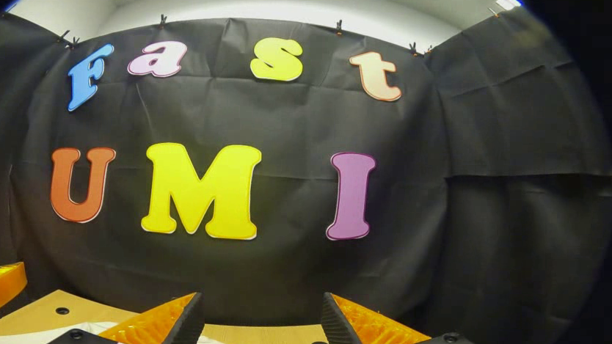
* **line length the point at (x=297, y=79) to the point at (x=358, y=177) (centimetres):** 50.3
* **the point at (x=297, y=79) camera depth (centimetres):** 89.6
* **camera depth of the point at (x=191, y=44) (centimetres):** 79.0
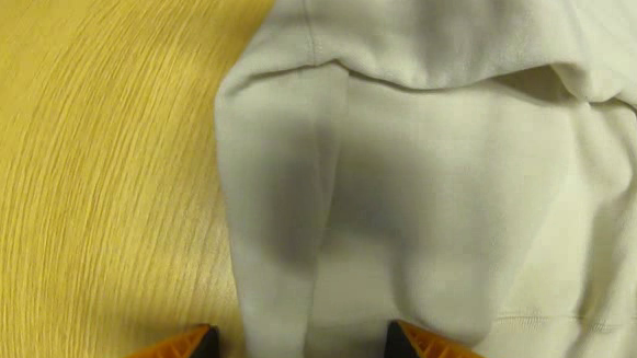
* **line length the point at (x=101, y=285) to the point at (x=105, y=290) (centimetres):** 0.4
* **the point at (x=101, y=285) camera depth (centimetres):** 14.5
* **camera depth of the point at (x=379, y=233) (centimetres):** 14.7
